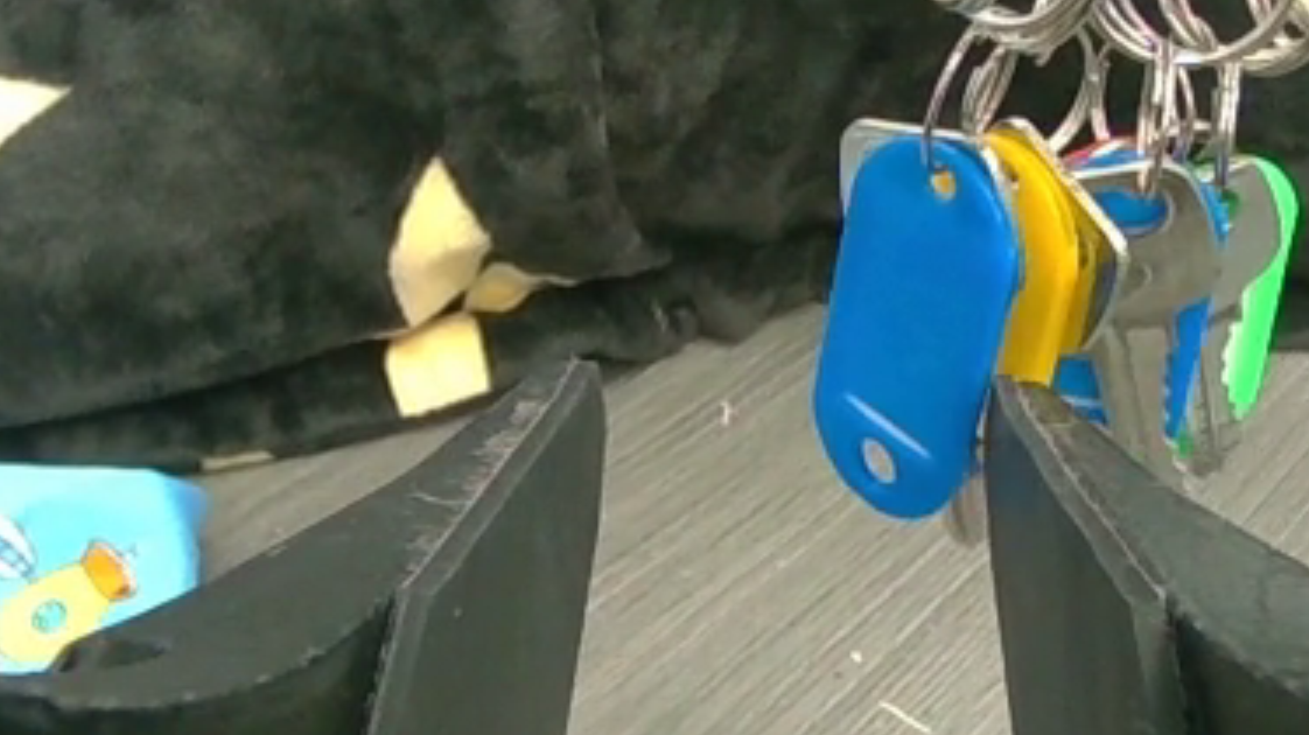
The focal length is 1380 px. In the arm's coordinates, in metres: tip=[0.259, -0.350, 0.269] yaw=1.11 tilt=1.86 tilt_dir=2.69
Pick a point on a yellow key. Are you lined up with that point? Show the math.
Yellow key: at (1062, 285)
Spot straight below the gripper: below the picture
Error right in the picture ≈ 0.027 m
Error up in the picture ≈ 0.003 m
Picture right, in the arm's axes = (cos(yaw), sin(yaw)) = (cos(1.11), sin(1.11)) = (0.445, 0.896)
Picture up, in the arm's axes = (-sin(yaw), cos(yaw)) = (-0.896, 0.445)
Move = error right × picture right + error up × picture up = 0.027 × (0.445, 0.896) + 0.003 × (-0.896, 0.445) = (0.009, 0.026) m
New position = tip + move = (0.259, -0.350) + (0.009, 0.026) = (0.268, -0.324) m
Distance to move = √(0.009² + 0.026²) = 0.028 m
Lined up (within 0.02 m)? 0.028 ≥ 0.02, so no
